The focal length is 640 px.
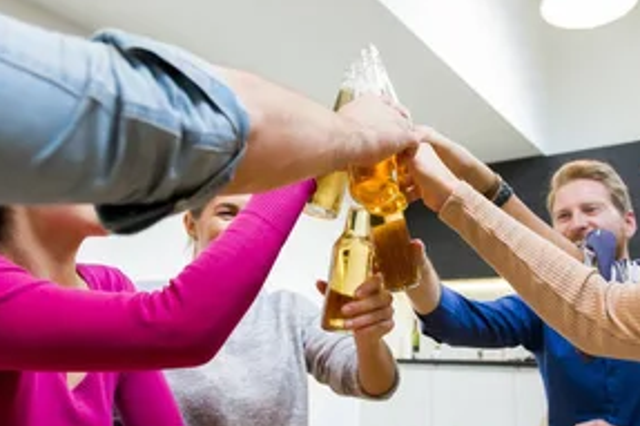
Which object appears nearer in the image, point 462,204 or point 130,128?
point 130,128

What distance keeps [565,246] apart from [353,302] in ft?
1.92

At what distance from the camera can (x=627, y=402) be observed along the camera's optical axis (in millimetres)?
1553

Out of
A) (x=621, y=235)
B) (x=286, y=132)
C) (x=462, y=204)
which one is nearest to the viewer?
(x=286, y=132)

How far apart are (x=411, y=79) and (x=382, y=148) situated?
7.07 feet

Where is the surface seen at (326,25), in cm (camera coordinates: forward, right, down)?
(221, 3, -65)

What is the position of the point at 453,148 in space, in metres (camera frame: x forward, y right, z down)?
(1.09, 0.23, -0.11)

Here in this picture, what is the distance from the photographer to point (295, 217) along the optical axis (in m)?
0.88

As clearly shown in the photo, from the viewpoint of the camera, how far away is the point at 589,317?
889 millimetres

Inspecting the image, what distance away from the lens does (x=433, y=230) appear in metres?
4.03

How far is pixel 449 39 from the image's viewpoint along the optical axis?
2.66 m

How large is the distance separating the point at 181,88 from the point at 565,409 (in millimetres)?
1604

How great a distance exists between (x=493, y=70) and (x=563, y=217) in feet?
5.08

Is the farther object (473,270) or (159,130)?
(473,270)

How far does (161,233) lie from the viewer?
7.82 ft

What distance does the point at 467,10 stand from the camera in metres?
2.94

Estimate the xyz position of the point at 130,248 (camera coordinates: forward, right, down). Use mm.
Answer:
(2271, -641, 122)

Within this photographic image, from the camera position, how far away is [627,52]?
399cm

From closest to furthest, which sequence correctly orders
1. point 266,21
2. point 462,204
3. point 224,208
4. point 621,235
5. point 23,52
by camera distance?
point 23,52
point 462,204
point 224,208
point 621,235
point 266,21

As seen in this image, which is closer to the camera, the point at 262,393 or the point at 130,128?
the point at 130,128

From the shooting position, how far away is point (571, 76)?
164 inches

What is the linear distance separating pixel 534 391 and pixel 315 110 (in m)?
3.44

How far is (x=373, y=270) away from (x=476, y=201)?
0.22 metres
